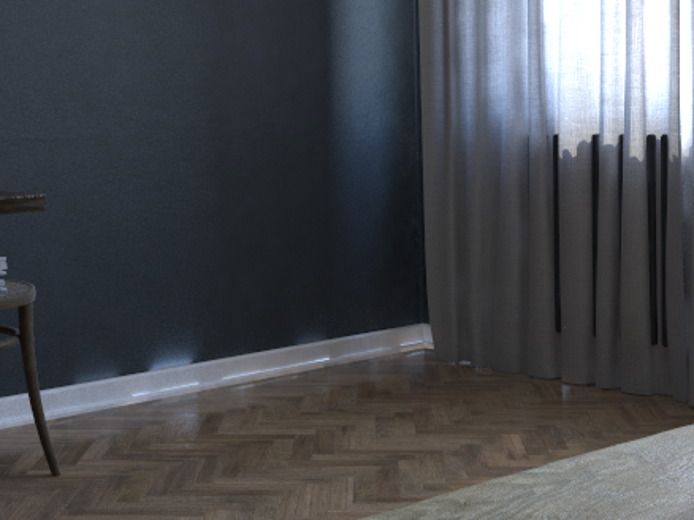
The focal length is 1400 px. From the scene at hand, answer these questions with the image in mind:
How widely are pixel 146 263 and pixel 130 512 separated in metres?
1.24

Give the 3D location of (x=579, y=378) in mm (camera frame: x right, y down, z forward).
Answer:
(680, 347, 4276)

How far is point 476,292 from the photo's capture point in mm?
4532

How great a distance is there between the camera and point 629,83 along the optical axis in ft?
13.2

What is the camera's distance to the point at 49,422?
3847 millimetres

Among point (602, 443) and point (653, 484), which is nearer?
point (653, 484)

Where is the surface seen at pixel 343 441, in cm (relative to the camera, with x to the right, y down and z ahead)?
(-1, 46, 362)

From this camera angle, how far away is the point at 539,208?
431 centimetres

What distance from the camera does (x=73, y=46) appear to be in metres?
3.89

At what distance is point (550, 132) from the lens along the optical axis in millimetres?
4311

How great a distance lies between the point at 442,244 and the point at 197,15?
110 centimetres

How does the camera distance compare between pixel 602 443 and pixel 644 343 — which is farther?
pixel 644 343

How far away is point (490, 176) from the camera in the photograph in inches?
177

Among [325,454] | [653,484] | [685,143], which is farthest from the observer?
[685,143]

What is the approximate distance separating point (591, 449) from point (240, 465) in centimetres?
86

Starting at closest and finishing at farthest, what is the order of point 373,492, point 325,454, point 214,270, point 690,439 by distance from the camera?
point 690,439, point 373,492, point 325,454, point 214,270

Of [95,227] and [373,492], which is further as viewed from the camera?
[95,227]

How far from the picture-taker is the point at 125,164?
4.04 meters

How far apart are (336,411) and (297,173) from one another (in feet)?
2.95

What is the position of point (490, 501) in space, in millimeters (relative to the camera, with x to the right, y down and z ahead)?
(116, 198, 1181)

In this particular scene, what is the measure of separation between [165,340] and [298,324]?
54 cm

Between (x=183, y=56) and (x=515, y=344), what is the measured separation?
4.46 ft

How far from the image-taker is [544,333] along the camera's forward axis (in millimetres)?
4353
